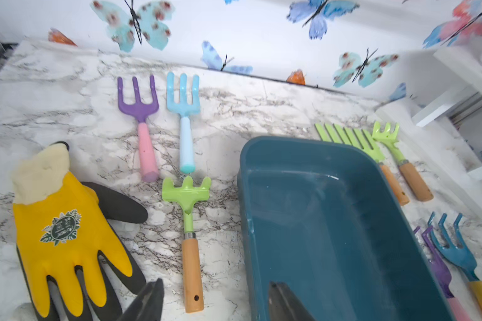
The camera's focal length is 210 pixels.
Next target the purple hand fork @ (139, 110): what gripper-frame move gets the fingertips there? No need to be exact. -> 0.14 m to the left, 0.01 m up, 0.33 m forward
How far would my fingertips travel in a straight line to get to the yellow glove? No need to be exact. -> 0.24 m
